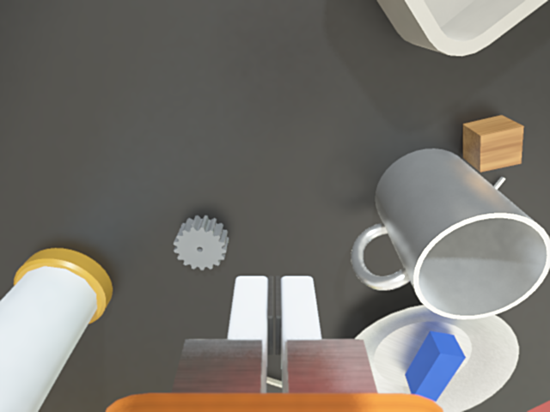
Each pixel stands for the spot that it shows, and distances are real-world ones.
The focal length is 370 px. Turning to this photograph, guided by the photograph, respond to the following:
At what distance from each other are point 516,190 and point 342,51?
203 millimetres

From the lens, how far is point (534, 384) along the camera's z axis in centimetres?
46.2

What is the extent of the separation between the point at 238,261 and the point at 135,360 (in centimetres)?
20.0

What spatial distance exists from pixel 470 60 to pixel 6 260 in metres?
0.462

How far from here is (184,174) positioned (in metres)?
0.328

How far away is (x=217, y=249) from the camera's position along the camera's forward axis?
13.42 inches

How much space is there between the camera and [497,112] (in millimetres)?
299

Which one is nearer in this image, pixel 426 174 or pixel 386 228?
pixel 426 174

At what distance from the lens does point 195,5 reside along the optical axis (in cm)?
26.5

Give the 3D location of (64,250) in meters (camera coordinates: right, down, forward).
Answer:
(-0.209, 0.044, 0.366)

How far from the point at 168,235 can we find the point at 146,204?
3.8cm

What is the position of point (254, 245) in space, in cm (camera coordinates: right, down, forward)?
(-2.0, 3.8, 36.4)

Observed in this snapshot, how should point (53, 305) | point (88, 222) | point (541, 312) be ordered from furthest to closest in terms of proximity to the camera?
point (541, 312) > point (88, 222) > point (53, 305)

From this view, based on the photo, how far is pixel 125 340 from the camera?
0.430 metres

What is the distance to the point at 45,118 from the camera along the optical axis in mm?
305

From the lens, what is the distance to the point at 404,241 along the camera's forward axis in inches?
10.22

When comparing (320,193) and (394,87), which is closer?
(394,87)
